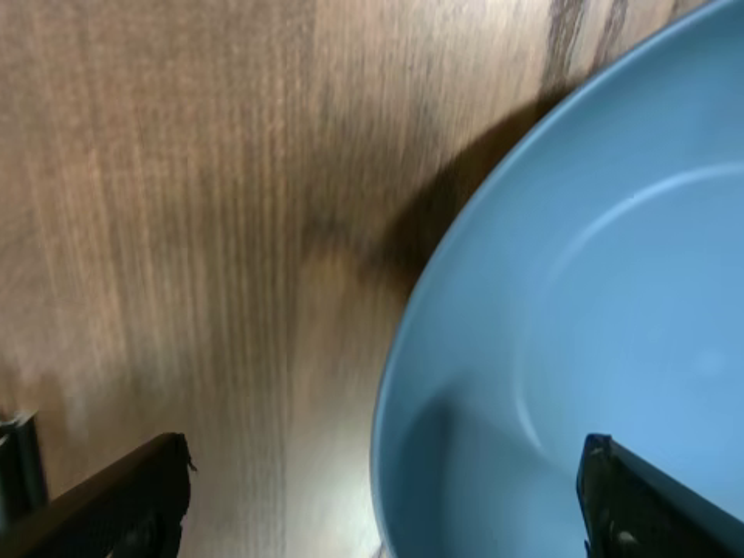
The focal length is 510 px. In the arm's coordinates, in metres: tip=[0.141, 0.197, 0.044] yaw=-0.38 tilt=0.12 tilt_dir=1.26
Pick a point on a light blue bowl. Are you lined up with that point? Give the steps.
Light blue bowl: at (645, 303)
Where the gripper would land: (386, 329)
Error right in the picture ≈ 0.074 m
Error up in the picture ≈ 0.011 m
Picture right, in the arm's axes = (cos(yaw), sin(yaw)) = (cos(-0.38), sin(-0.38)) = (0.929, -0.371)
Picture up, in the arm's axes = (-sin(yaw), cos(yaw)) = (0.371, 0.929)
Move = error right * picture right + error up * picture up = 0.074 * (0.929, -0.371) + 0.011 * (0.371, 0.929) = (0.073, -0.017) m
New position = tip + move = (0.141, 0.197) + (0.073, -0.017) = (0.214, 0.180) m
Length of the move = sqrt(0.073^2 + (-0.017)^2) = 0.075 m
Lined up (within 0.02 m)? 0.075 >= 0.02, so no
